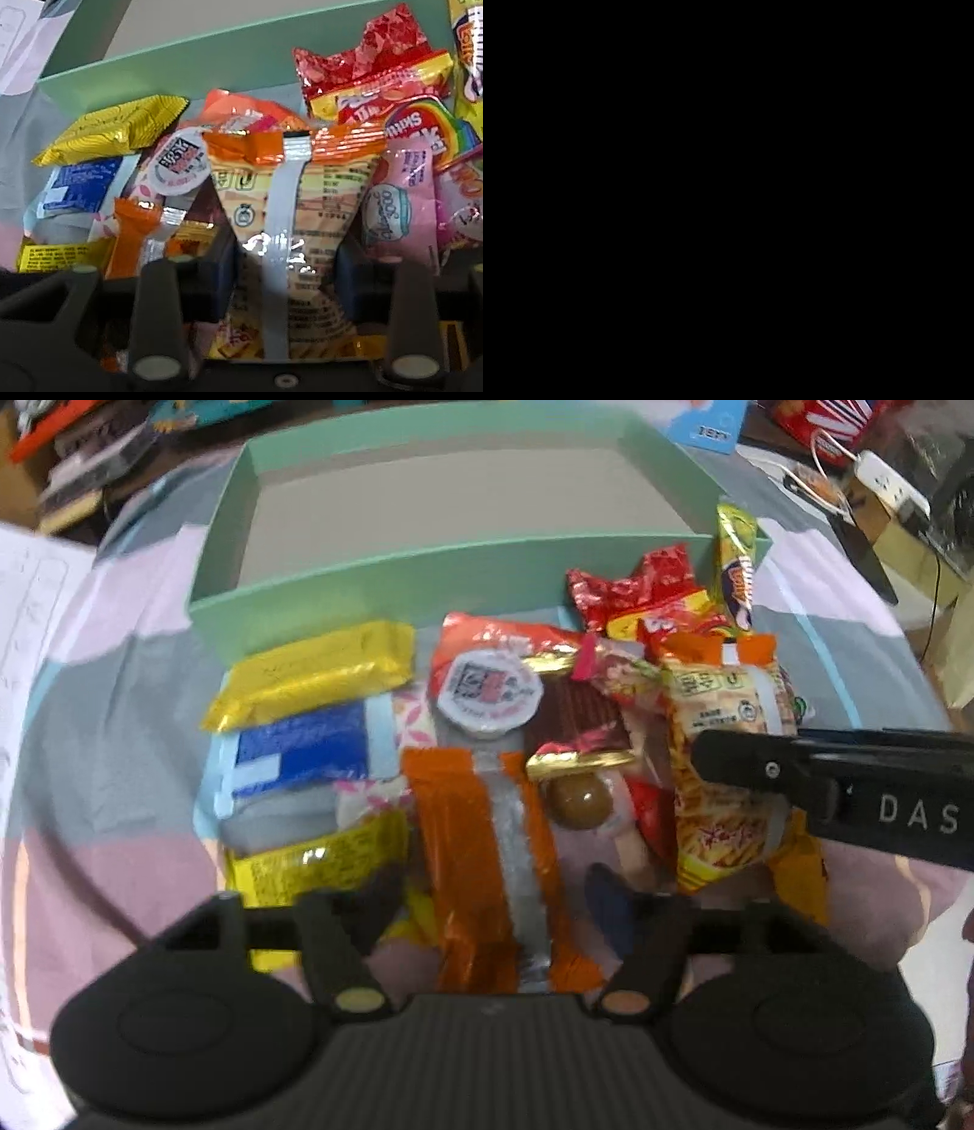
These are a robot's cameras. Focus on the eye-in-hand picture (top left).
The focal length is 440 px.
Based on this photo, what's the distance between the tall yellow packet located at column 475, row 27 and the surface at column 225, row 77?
Around 16.5 cm, point to point.
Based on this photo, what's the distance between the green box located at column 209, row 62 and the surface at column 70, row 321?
Around 23.4 cm, point to point.
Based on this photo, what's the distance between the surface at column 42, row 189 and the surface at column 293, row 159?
Around 27.3 cm, point to point.
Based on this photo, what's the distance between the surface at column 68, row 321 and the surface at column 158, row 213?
Around 18.1 cm, point to point.
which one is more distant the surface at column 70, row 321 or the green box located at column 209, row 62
The green box located at column 209, row 62, I'd say.
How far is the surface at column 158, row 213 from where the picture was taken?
Approximately 25.1 cm.
